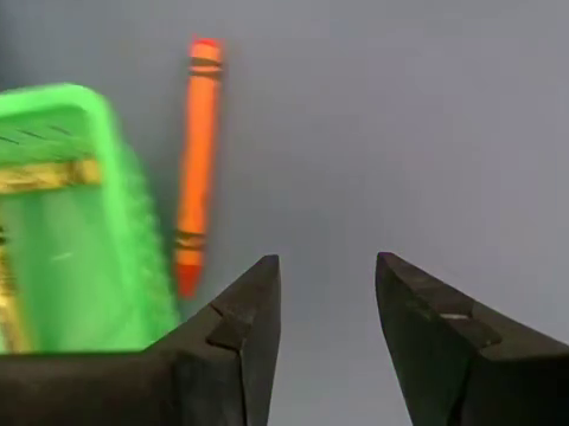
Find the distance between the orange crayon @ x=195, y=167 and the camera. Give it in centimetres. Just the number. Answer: 14.1
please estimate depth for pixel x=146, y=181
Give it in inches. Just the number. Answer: 5.7
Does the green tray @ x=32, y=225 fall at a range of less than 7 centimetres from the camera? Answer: no
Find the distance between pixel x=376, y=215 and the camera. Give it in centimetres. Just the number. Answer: 14.7
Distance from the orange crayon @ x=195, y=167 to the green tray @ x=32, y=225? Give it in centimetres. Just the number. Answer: 6.4
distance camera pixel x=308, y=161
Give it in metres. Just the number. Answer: 0.145
